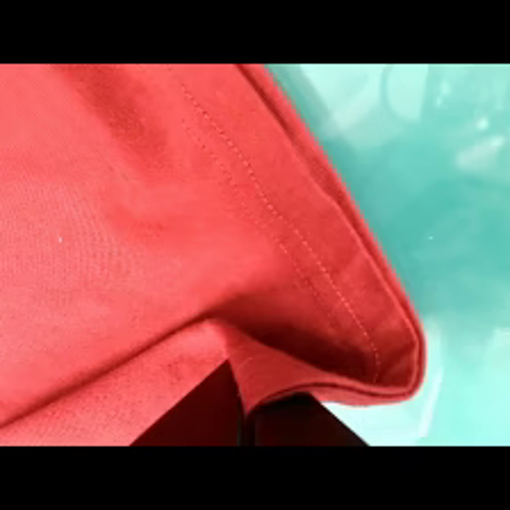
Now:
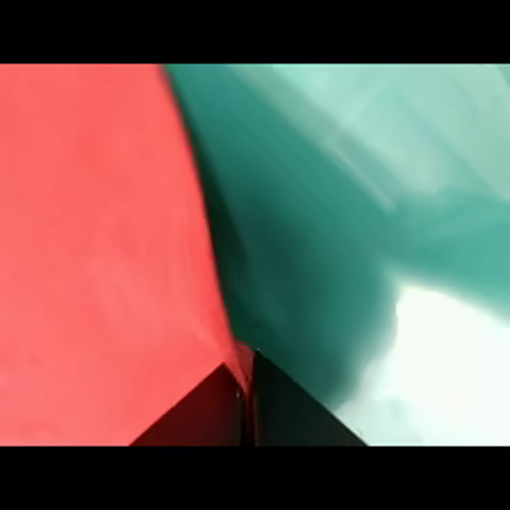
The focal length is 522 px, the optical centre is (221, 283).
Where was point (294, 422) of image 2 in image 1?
on the gripper
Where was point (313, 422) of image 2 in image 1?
on the gripper
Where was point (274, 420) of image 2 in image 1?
on the gripper
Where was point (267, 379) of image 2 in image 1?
on the gripper
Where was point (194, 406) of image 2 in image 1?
on the gripper
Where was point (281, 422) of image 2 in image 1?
on the gripper
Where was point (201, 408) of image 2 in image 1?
on the gripper
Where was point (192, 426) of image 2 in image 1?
on the gripper
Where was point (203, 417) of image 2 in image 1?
on the gripper
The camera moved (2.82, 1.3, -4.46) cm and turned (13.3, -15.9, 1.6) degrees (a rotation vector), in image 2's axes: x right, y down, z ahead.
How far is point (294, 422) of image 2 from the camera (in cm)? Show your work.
In image 1: it moves with the camera, so can't triangulate
Depth ≈ 11.3 cm
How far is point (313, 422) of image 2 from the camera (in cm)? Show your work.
In image 1: it moves with the camera, so can't triangulate
Depth ≈ 11.3 cm
